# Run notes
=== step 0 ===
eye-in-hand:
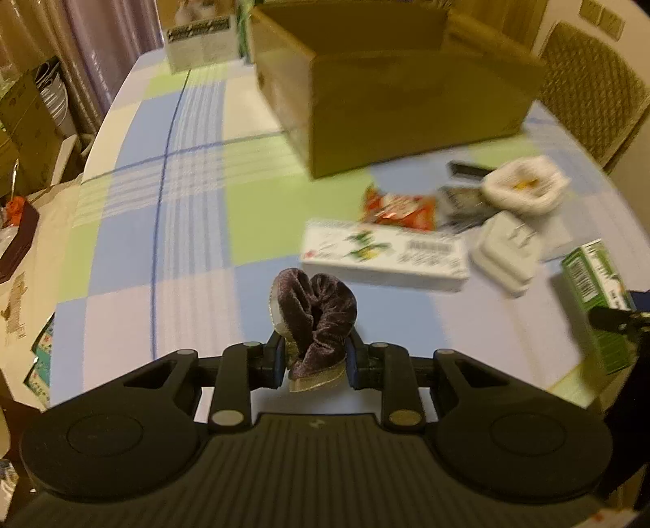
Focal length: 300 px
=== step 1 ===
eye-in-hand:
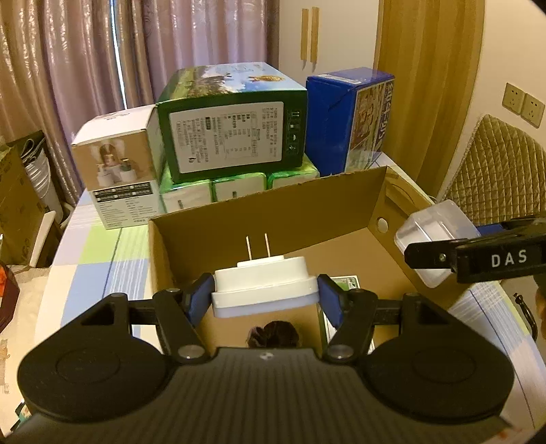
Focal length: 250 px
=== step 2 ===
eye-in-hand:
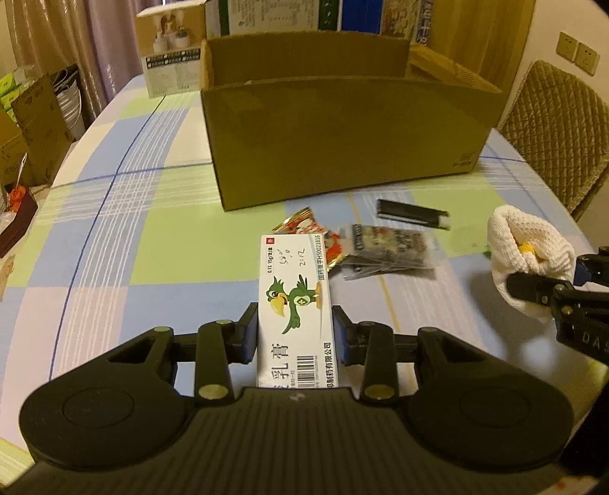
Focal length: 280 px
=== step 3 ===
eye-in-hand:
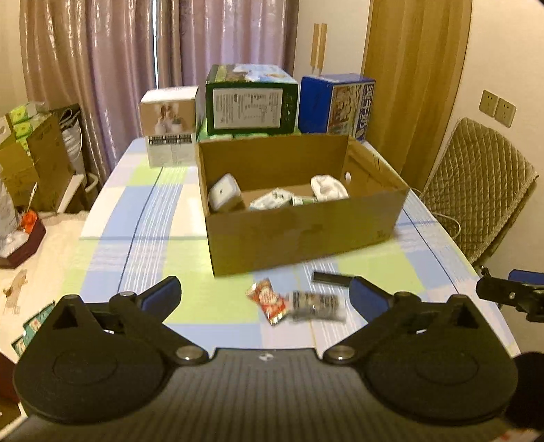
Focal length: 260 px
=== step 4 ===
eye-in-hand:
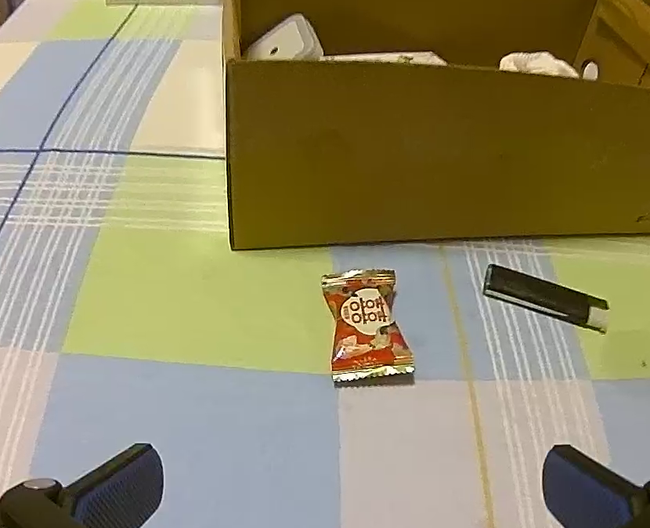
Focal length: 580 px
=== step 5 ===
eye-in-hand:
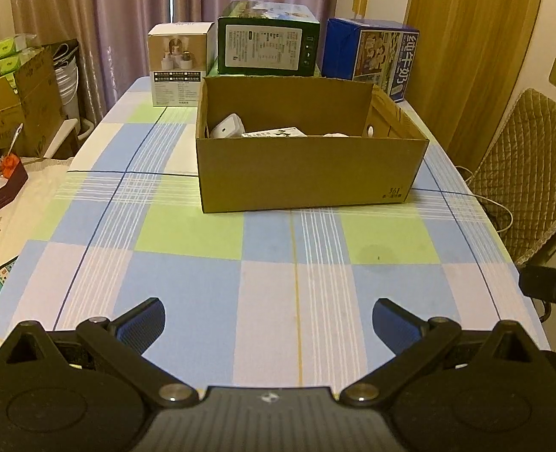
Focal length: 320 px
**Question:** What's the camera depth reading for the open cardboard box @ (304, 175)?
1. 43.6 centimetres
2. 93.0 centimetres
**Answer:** 1

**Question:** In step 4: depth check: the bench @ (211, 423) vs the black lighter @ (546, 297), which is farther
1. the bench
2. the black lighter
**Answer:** 2

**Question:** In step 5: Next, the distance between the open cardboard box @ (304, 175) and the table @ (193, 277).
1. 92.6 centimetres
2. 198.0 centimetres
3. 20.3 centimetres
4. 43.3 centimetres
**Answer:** 3

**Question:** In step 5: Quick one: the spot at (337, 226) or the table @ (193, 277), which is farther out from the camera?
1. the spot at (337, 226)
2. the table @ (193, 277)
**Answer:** 1

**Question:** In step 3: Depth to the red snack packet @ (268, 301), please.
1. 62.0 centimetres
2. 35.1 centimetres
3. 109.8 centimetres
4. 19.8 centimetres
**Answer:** 2

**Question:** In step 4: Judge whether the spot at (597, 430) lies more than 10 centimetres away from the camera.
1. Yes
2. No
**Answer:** 1

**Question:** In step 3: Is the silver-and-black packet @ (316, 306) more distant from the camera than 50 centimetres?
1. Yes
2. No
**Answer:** 2

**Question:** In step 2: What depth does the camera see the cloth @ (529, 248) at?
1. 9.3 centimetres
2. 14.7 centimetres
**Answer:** 2

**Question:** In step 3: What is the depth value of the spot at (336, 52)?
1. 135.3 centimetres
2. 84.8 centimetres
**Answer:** 2

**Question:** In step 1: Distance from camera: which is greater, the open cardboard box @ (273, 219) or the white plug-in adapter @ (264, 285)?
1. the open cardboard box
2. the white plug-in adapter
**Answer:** 1

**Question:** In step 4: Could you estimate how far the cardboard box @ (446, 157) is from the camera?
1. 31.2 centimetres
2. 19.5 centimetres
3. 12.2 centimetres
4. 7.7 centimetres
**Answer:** 1

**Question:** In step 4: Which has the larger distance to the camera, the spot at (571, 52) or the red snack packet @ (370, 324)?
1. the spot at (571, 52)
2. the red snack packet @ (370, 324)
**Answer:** 1

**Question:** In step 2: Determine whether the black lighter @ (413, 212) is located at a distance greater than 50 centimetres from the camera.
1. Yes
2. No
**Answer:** 2

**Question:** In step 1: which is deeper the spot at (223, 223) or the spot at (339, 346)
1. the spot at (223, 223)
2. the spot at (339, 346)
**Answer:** 1

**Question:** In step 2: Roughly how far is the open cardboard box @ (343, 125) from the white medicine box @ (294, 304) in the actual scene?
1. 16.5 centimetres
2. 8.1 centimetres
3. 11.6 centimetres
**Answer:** 1

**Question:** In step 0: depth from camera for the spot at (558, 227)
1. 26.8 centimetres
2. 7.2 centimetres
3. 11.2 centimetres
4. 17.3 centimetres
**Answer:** 1

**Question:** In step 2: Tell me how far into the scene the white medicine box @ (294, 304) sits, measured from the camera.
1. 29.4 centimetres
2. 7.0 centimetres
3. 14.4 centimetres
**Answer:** 3

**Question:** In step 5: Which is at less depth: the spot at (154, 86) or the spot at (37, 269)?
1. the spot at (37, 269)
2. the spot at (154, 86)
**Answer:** 1

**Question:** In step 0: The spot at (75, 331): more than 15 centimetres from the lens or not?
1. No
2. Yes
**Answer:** 2

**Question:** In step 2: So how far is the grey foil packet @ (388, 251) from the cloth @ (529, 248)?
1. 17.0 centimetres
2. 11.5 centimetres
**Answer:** 2

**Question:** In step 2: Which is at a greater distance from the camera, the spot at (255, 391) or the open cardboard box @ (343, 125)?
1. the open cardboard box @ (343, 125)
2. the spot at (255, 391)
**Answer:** 1

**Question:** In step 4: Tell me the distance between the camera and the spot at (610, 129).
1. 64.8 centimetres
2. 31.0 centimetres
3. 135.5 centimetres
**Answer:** 2

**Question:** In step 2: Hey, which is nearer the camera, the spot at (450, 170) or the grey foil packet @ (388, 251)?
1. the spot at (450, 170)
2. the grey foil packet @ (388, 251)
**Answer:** 2

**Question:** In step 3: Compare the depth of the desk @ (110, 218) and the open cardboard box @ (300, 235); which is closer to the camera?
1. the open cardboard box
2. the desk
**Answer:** 1

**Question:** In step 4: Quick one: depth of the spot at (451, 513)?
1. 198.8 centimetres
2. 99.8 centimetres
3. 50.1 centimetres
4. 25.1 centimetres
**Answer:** 4

